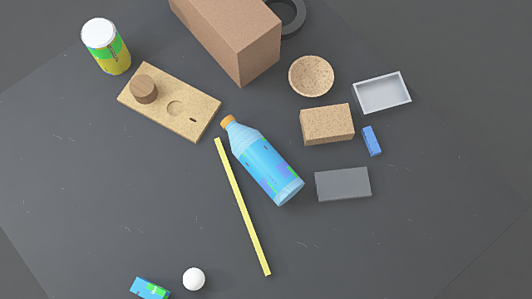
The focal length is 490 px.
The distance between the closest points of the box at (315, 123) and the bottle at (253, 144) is 6 centimeters.
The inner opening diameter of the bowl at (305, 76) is 8 centimeters.
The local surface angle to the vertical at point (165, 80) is 90 degrees.
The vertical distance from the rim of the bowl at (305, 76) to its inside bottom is 3 centimeters.
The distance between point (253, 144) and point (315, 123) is 13 centimeters.
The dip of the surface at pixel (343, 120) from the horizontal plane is 0 degrees.
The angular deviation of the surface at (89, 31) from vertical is 90 degrees.
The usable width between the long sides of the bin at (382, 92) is 6 centimeters.
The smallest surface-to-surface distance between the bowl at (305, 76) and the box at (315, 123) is 3 centimeters.
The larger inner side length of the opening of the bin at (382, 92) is 9 centimeters.
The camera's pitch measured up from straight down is 17 degrees.
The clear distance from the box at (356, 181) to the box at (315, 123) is 6 centimeters.
